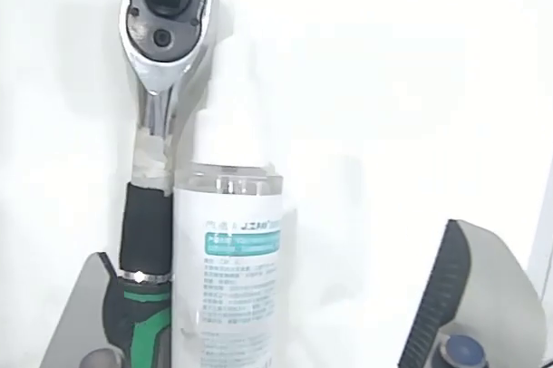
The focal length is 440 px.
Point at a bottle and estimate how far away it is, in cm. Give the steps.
Location: (227, 198)
Opposite edges: (174, 230), (279, 231)
Apparent size = √((279 - 174)² + (231 - 230)²) = 105 px
Physical size ≈ 3.8 cm
Distance = focal length × physical size / apparent size = 440 × 3.8 / 105 = 15.9 cm
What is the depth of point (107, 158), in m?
0.173
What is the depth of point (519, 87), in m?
0.184
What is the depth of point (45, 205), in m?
0.175
